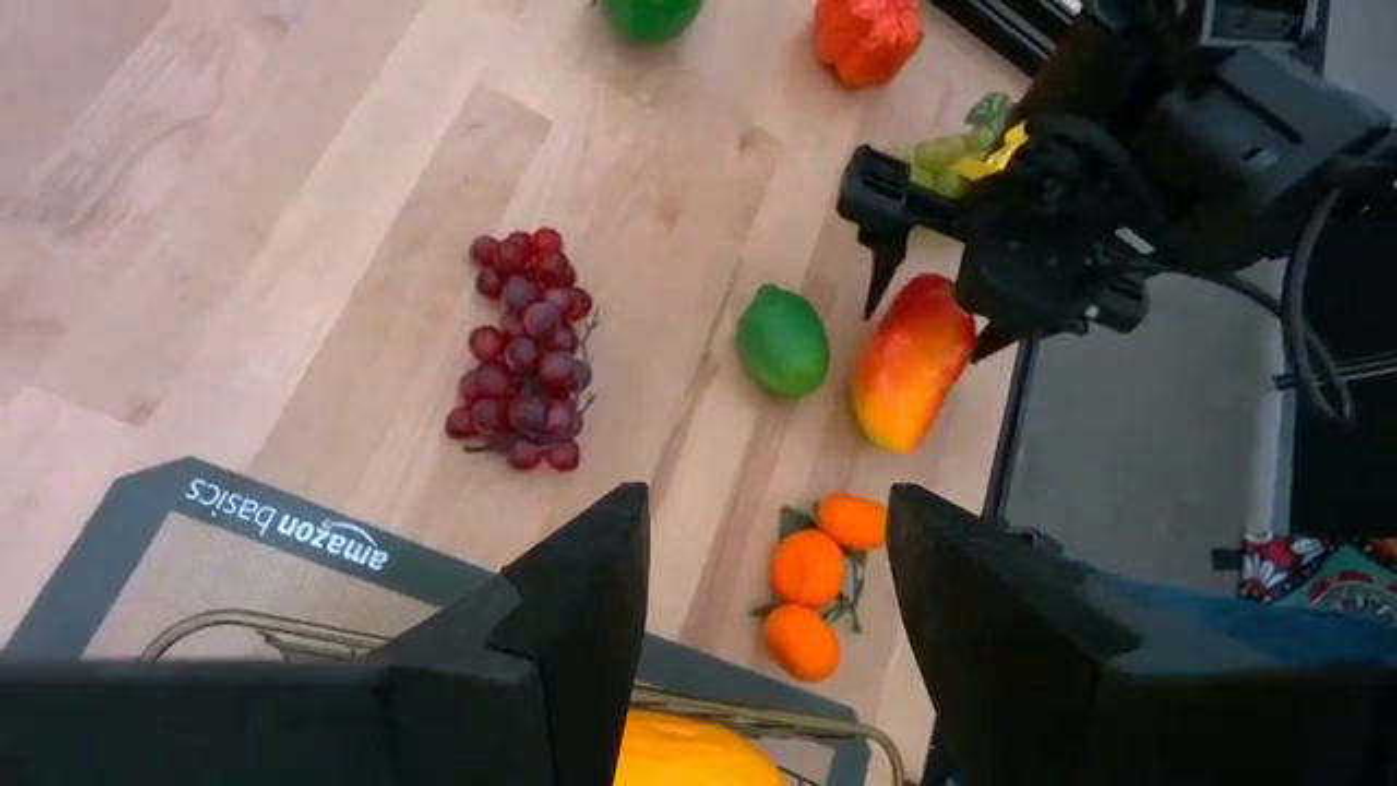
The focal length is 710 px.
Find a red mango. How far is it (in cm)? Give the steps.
Position in the image: (920, 348)
Edge pixels: (869, 337), (953, 385)
Apparent span = √((953 − 869)² + (385 − 337)²) = 97 px
True span ≈ 6.0 cm
Distance = focal length × true span ÷ apparent span = 710 × 6.0 ÷ 97 = 43.9 cm
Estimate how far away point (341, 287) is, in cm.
36.1
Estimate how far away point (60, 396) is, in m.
0.308
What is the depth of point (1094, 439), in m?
1.654
